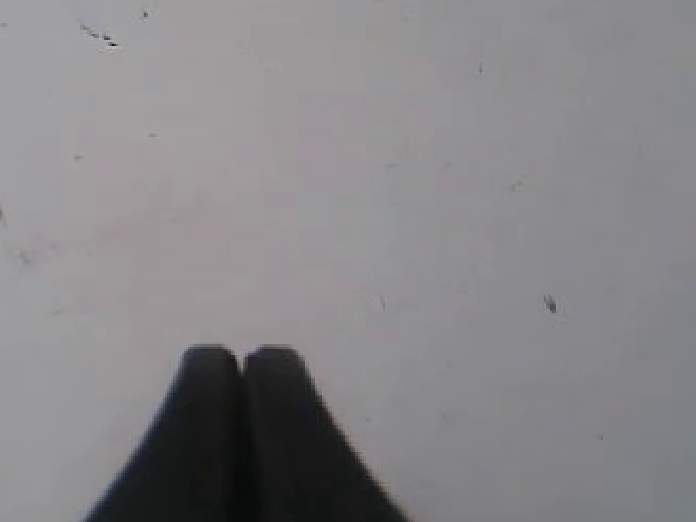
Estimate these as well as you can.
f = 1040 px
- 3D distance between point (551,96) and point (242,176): 3.8 inches
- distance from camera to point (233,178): 10.9 inches
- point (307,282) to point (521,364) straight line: 2.1 inches
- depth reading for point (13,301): 9.7 inches
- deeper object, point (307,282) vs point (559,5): point (559,5)
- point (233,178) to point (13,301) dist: 2.6 inches
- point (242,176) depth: 10.9 inches
